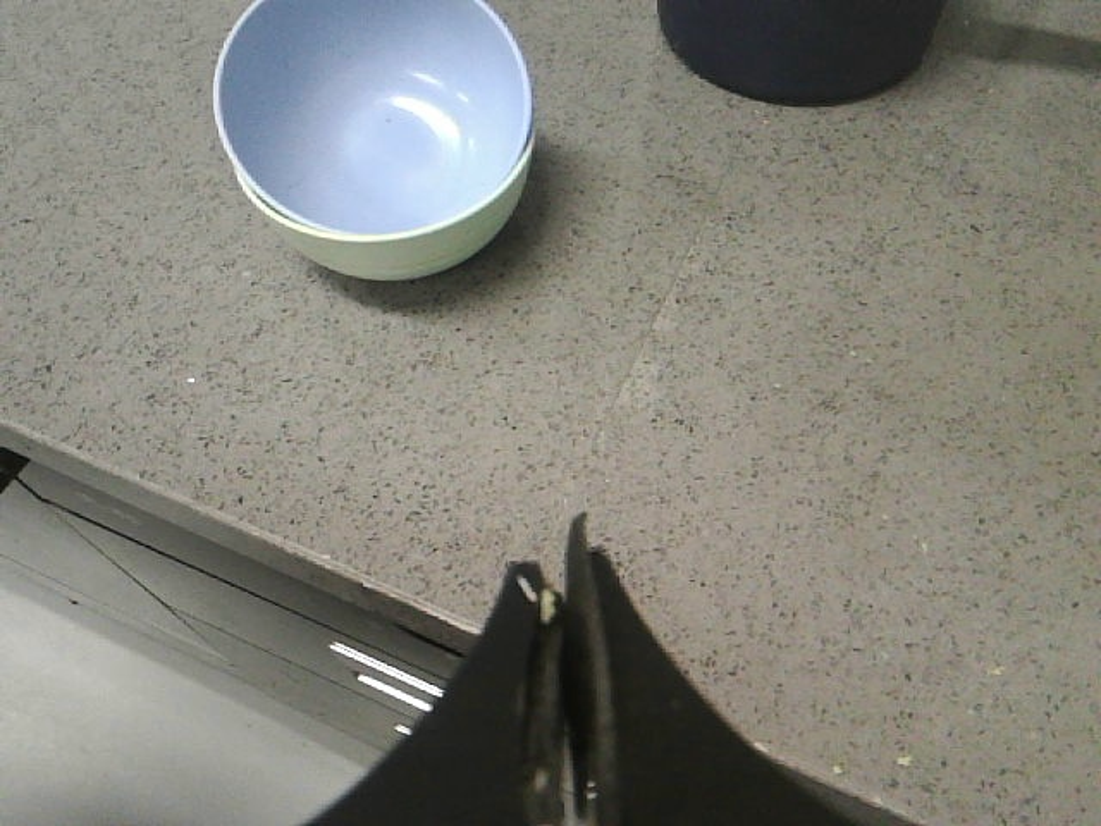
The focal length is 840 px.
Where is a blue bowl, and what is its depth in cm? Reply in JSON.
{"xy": [372, 116], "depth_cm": 40.9}
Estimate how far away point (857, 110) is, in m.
0.461
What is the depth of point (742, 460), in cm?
34.4
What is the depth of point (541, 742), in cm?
7.6
